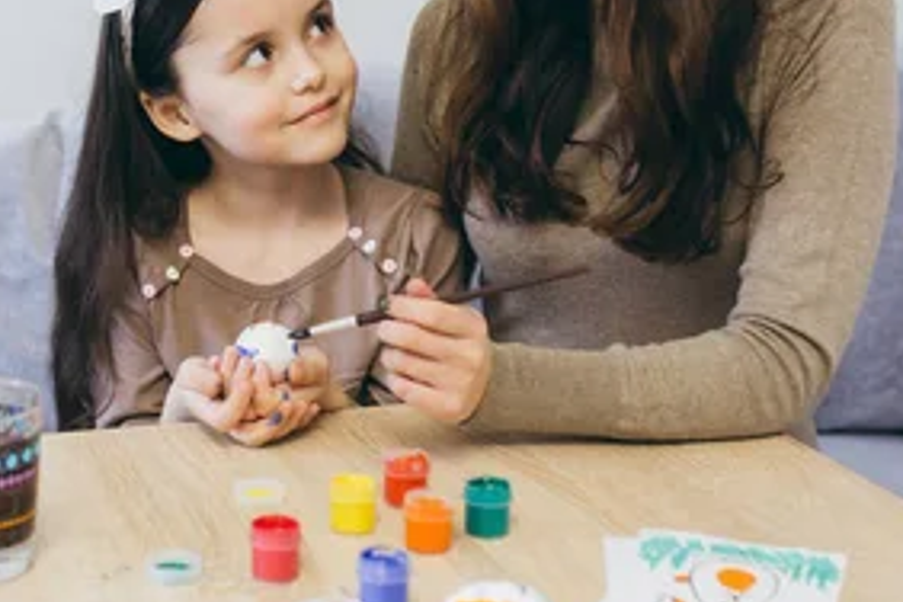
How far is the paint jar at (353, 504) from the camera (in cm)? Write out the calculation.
Edge pixels: (353, 472), (353, 536)
Actual size ≈ 4.1 cm
Apparent size = 536 − 472 = 64 px
Focal length ≈ 1790 px
Depth = focal length × actual size ÷ apparent size = 1790 × 4.1 ÷ 64 = 114.7 cm
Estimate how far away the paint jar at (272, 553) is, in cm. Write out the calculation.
Edge pixels: (275, 513), (275, 584)
Actual size ≈ 4.3 cm
Apparent size = 584 − 513 = 71 px
Depth = focal length × actual size ÷ apparent size = 1790 × 4.3 ÷ 71 = 108.4 cm
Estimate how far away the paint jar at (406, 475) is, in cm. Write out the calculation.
Edge pixels: (400, 450), (400, 507)
Actual size ≈ 3.9 cm
Apparent size = 507 − 450 = 57 px
Depth = focal length × actual size ÷ apparent size = 1790 × 3.9 ÷ 57 = 122.5 cm
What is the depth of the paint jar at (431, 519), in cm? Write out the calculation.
Edge pixels: (427, 491), (427, 555)
Actual size ≈ 4.0 cm
Apparent size = 555 − 491 = 64 px
Depth = focal length × actual size ÷ apparent size = 1790 × 4.0 ÷ 64 = 111.9 cm
